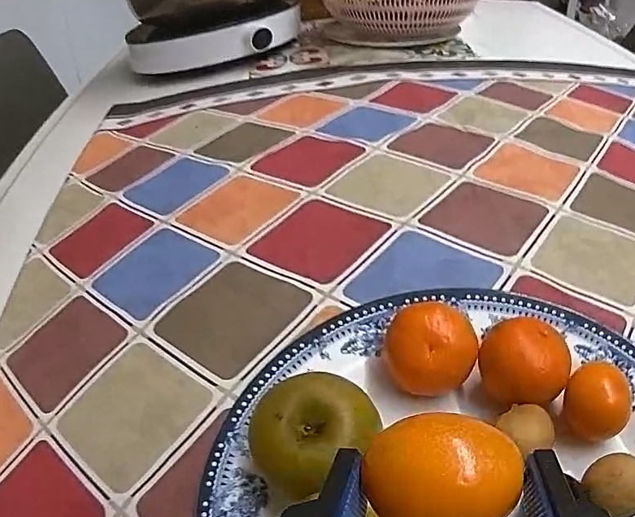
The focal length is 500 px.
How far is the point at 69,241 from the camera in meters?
0.354

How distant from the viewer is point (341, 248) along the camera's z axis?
30.0 cm

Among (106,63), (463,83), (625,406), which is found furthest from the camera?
(106,63)

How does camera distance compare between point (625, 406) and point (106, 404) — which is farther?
point (106, 404)

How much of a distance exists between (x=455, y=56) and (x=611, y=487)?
56.7 cm

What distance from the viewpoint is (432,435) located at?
98 millimetres

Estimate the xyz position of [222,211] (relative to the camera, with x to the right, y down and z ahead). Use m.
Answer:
(-0.068, -0.034, 0.350)

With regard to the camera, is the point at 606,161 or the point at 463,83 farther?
the point at 463,83

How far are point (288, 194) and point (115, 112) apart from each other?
33.2cm

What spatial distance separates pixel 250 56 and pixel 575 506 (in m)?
0.678

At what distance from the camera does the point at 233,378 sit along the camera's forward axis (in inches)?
9.29

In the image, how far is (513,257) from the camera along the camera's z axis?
27.8cm

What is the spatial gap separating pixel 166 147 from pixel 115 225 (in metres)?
0.119

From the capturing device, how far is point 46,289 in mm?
314

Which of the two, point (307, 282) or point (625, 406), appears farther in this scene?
point (307, 282)

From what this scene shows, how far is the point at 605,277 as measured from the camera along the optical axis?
25.7cm

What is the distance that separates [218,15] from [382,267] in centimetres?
46.5

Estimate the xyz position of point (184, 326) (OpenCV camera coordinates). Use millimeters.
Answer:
(-75, 35, 269)

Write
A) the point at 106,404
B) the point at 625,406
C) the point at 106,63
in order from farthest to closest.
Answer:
1. the point at 106,63
2. the point at 106,404
3. the point at 625,406

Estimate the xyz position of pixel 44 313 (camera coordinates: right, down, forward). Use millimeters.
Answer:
(-184, 28, 295)

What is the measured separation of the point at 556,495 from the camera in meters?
0.081

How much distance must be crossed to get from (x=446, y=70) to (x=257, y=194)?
31.5 centimetres

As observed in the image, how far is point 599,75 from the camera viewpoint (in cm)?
54.4
